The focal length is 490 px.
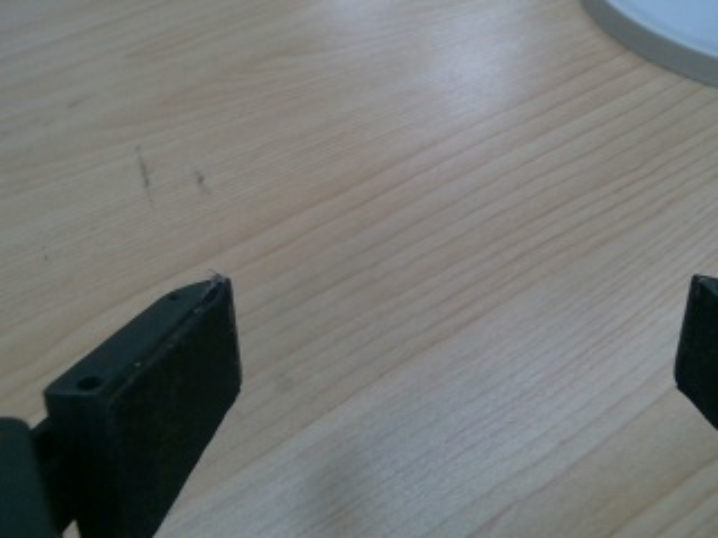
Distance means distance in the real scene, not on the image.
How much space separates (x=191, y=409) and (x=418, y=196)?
0.125 meters

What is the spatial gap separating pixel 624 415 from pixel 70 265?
0.651 feet

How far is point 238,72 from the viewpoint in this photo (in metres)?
0.250

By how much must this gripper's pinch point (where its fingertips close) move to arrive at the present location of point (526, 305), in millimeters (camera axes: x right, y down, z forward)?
(33, 4, 39)

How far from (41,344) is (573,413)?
0.174 m

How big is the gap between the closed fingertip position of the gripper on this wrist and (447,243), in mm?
61

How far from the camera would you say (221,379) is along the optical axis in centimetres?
8.9

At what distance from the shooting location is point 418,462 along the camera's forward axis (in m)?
0.131

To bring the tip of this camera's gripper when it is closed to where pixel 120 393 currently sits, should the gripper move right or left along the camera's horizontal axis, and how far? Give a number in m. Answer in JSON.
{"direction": "left", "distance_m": 0.050}

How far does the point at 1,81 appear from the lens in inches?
11.00

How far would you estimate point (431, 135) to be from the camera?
0.663ft

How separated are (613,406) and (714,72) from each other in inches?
6.11

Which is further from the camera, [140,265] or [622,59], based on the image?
[622,59]

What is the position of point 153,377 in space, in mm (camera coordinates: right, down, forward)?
(-28, 15, 70)

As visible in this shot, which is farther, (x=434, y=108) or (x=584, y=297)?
(x=434, y=108)

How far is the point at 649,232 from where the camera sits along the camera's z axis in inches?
6.21

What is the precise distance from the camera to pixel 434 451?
5.19 inches

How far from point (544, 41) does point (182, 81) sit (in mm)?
180

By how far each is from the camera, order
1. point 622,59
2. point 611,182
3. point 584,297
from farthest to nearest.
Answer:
1. point 622,59
2. point 611,182
3. point 584,297

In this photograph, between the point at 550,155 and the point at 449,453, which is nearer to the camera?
the point at 449,453

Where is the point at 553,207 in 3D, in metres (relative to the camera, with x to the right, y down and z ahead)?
(0.070, -0.022, 0.170)

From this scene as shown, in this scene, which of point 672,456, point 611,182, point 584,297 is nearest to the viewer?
point 672,456

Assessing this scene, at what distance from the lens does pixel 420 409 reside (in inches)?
5.48

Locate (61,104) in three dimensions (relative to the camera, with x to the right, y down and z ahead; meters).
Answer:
(-0.149, -0.083, 0.259)

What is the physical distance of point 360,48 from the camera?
0.247 metres

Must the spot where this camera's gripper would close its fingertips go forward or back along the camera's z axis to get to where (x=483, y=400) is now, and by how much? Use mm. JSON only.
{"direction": "forward", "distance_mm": 25}

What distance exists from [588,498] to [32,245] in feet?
0.712
